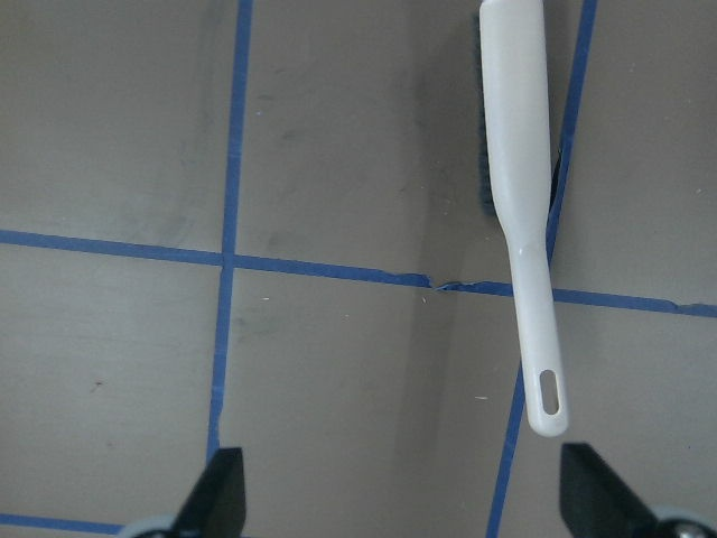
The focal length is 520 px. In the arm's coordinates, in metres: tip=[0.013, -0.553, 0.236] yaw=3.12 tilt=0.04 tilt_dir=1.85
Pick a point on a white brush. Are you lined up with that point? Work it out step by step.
White brush: at (511, 22)
Spot straight below the gripper: (373, 303)
Error right in the picture ≈ 0.082 m
Error up in the picture ≈ 0.183 m
Picture right, in the arm's axes = (cos(yaw), sin(yaw)) = (cos(3.12), sin(3.12)) = (-1.000, 0.022)
Picture up, in the arm's axes = (-sin(yaw), cos(yaw)) = (-0.022, -1.000)
Move = error right · picture right + error up · picture up = 0.082 · (-1.000, 0.022) + 0.183 · (-0.022, -1.000) = (-0.086, -0.181) m
New position = tip + move = (0.013, -0.553) + (-0.086, -0.181) = (-0.073, -0.734) m
Length of the move = √((-0.086)² + (-0.181)²) = 0.200 m
Lined up (within 0.02 m)? 0.200 ≥ 0.02, so no
